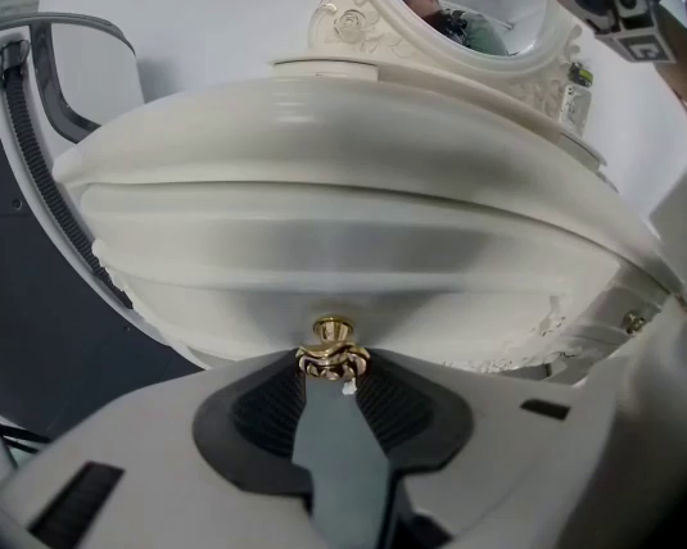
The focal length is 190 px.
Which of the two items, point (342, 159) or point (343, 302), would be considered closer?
point (342, 159)

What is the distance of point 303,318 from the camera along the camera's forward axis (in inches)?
3.75

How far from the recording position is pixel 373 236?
0.220 ft

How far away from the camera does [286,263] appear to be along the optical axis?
74 mm

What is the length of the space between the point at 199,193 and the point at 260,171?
1.06 inches

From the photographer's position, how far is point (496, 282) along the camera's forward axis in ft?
0.27

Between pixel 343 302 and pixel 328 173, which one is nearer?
pixel 328 173

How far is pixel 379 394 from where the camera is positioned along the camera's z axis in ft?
0.28

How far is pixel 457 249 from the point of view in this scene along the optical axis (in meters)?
0.07

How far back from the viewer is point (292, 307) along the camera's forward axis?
90 mm

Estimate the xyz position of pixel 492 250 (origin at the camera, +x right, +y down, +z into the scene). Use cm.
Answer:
(6.4, -0.9, 7.3)

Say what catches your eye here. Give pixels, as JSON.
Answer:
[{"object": "small gold knob", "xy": [330, 341]}]

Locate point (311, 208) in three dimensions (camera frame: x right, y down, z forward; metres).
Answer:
(-0.011, -0.022, 0.061)

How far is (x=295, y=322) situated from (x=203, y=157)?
83mm

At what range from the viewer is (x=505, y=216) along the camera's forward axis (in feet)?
0.22

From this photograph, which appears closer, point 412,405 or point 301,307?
point 412,405

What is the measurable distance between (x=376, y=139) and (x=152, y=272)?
0.12 meters

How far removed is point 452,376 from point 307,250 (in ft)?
0.24
